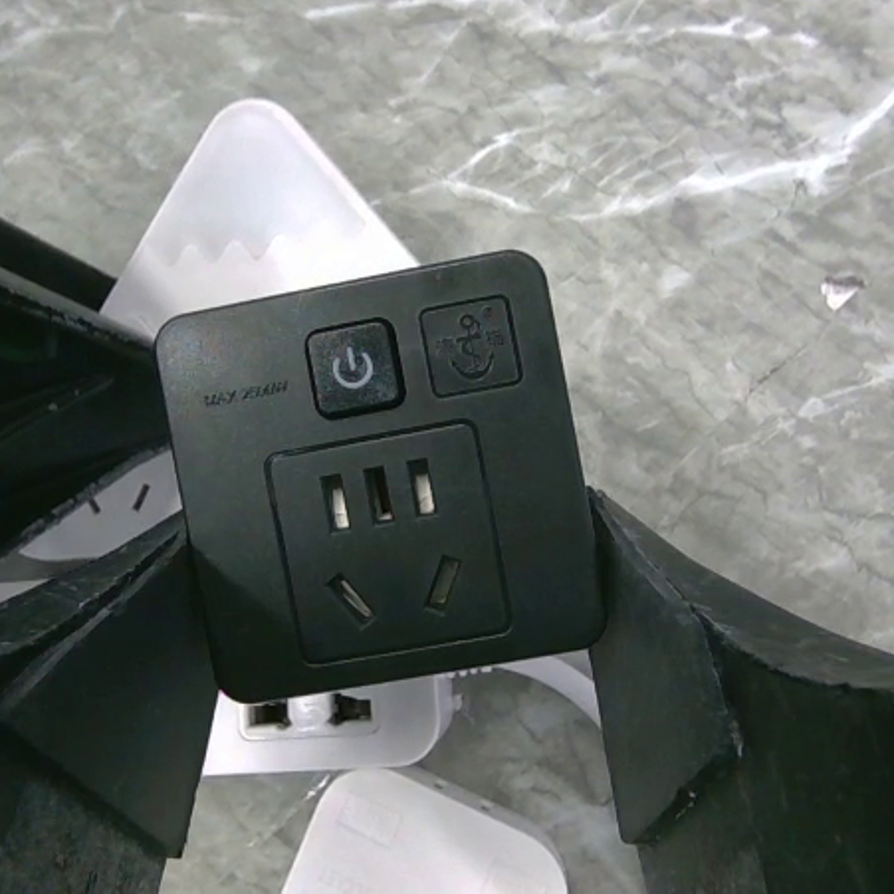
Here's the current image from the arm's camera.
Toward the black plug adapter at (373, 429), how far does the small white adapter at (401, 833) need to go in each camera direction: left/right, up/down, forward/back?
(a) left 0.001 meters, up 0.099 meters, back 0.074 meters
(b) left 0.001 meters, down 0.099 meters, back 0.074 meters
a
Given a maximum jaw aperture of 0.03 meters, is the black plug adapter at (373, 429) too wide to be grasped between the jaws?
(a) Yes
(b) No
a
